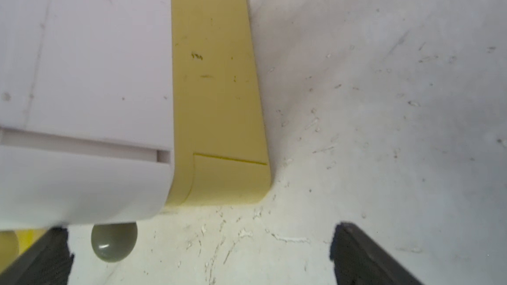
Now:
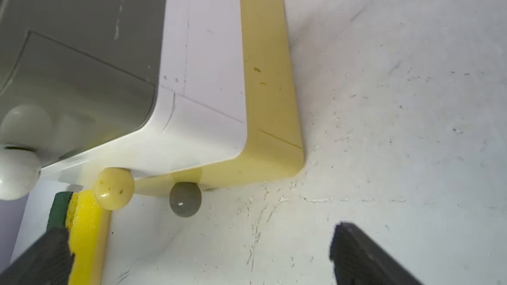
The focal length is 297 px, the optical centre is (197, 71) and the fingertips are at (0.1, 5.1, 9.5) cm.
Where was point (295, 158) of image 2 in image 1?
[258, 181]
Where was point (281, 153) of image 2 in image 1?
[235, 179]
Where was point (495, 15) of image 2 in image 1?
out of view
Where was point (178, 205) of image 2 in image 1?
[102, 248]
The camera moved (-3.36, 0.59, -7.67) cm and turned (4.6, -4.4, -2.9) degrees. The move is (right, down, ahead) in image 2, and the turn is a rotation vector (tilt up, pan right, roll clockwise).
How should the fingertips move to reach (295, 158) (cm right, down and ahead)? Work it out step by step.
Match in image 1: (258, 181)
Lens distortion: small
With the camera's turn undone = (258, 181) rotated by (-4.6, 4.4, 2.9) degrees = (278, 215)
Disparity in y = 215 − 158 = 57 px
Pixels from centre = 215 − 71 = 144 px
Depth = (focal length × move down − pixels from centre × move ahead) ÷ disparity = (297 × 0.59 − 144 × (-7.67)) ÷ 57 = (175.23 − (-1104.48)) ÷ 57 = 1279.71 ÷ 57 = 22.5 cm
Right of the camera ≈ 7.4 cm
Down from the camera ≈ 6.1 cm
From the fingertips = (right, down, depth) − fingertips = (7.4, 6.1, 22.5) − (0.1, 5.1, 9.5) = (7.3, 1.0, 13.0) cm
If I closed now, would that point be between the fingertips? no
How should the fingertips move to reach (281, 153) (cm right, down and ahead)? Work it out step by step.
Match in image 1: (235, 179)
Lens distortion: small
With the camera's turn undone = (235, 179) rotated by (-4.6, 4.4, 2.9) degrees = (254, 211)
Disparity in y = 211 − 153 = 58 px
Pixels from centre = 211 − 71 = 140 px
Depth = (focal length × move down − pixels from centre × move ahead) ÷ disparity = (297 × 0.59 − 140 × (-7.67)) ÷ 58 = (175.23 − (-1073.8)) ÷ 58 = 1249.03 ÷ 58 = 21.5 cm
Right of the camera ≈ 6.0 cm
Down from the camera ≈ 5.5 cm
From the fingertips = (right, down, depth) − fingertips = (6.0, 5.5, 21.5) − (0.1, 5.1, 9.5) = (5.9, 0.4, 12.0) cm
If I closed now, would that point be between the fingertips? no
